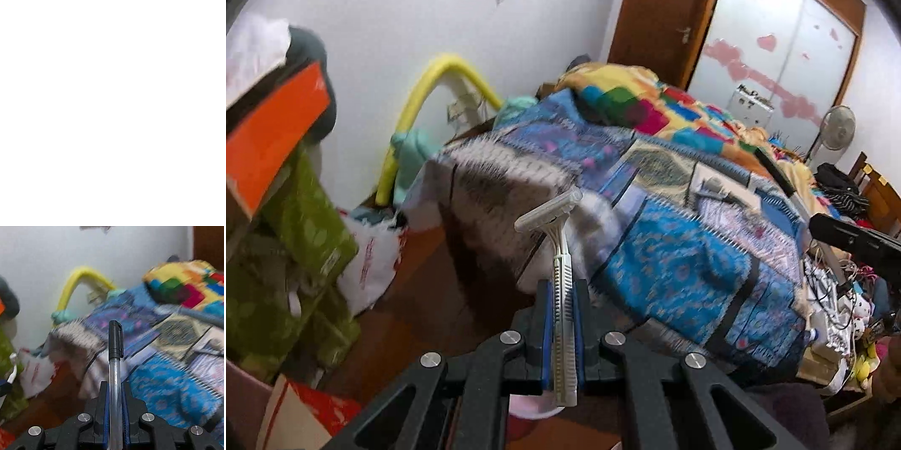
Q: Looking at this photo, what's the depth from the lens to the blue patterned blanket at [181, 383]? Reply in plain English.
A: That's 35.8 centimeters.
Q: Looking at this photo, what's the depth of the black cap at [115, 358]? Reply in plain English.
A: That's 13.9 centimeters.
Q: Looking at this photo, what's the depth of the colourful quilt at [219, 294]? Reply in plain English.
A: That's 66.9 centimeters.
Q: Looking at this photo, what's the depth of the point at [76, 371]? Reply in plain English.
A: That's 53.6 centimeters.
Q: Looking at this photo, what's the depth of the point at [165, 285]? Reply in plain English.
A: That's 77.3 centimeters.
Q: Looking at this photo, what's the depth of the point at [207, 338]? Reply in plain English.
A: That's 46.6 centimeters.
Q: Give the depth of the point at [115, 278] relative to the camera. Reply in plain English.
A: The point at [115, 278] sits about 146.9 centimeters away.
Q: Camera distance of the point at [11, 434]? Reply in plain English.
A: Somewhere near 62.3 centimeters.
